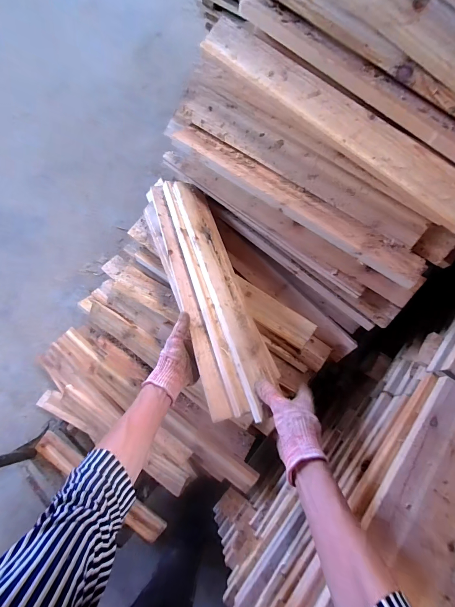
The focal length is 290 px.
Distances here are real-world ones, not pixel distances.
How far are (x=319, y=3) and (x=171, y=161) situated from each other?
0.358 m

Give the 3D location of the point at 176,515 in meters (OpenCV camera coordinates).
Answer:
(-0.187, 0.770, 1.068)

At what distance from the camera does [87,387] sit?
36.07 inches

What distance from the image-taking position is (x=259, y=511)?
28.46 inches

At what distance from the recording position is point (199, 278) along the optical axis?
1.816 ft

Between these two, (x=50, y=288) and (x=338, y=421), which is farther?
(x=50, y=288)

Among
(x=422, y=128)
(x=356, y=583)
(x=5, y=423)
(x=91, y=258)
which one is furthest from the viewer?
(x=91, y=258)

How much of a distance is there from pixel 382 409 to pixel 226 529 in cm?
54.3

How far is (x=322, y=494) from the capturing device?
1.136 ft

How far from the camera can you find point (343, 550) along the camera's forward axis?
1.014 feet

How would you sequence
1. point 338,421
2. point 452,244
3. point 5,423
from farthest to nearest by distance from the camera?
point 5,423
point 338,421
point 452,244

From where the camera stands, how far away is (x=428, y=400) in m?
0.443

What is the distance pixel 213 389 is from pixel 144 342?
0.977 ft

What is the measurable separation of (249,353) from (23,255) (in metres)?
1.273

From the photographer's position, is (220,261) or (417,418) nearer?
(417,418)

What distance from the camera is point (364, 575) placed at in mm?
289

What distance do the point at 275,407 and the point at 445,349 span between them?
1.021 ft

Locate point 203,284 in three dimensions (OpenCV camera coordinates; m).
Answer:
(-0.045, -0.035, 0.548)

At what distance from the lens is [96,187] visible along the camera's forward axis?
1525 mm

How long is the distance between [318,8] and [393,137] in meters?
0.240

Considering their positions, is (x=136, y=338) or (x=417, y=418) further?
(x=136, y=338)

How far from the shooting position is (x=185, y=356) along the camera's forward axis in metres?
0.544

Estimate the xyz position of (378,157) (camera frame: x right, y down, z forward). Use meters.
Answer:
(0.223, -0.216, 0.434)
